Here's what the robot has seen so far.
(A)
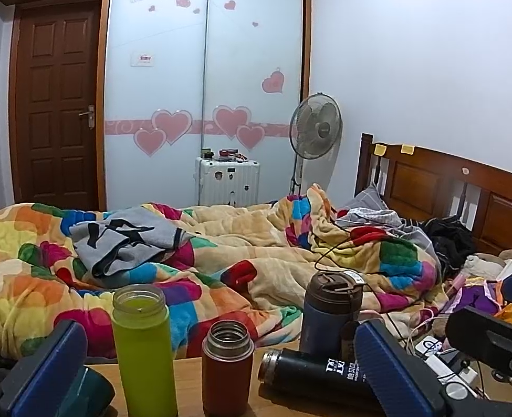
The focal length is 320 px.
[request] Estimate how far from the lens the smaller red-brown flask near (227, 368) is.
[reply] The smaller red-brown flask near (227, 368) sits about 1.1 feet away.
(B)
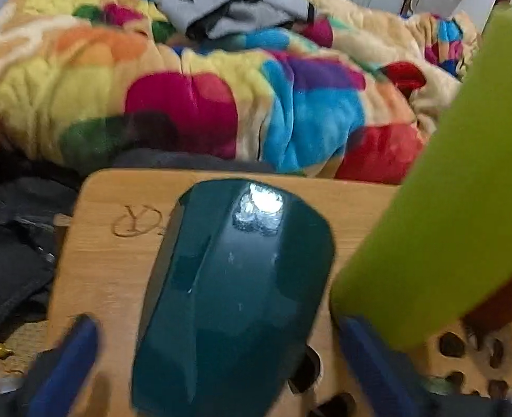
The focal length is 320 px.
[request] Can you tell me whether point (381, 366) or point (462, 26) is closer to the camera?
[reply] The nearer one is point (381, 366).
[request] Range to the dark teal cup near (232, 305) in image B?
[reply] I'd say 0.3 feet.
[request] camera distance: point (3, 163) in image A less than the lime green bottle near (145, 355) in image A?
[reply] no
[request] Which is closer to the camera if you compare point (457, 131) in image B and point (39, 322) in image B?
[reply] Point (457, 131) in image B is closest.
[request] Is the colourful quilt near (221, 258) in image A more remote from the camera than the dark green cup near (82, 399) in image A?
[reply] yes
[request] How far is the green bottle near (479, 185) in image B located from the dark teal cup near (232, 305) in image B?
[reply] Estimated: 0.3 feet.
